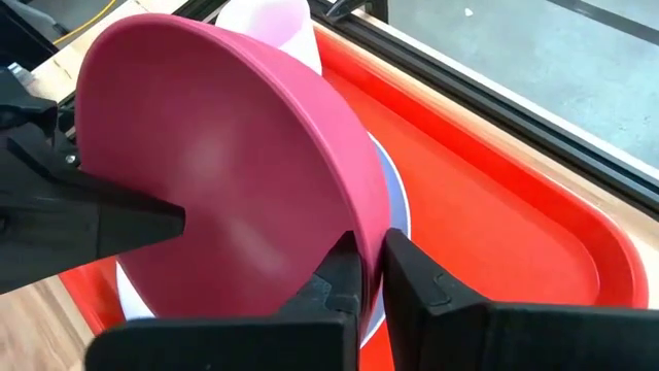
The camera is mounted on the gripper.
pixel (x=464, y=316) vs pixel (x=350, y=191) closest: pixel (x=464, y=316)
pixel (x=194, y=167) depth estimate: 17.0 cm
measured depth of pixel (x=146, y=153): 16.0 cm
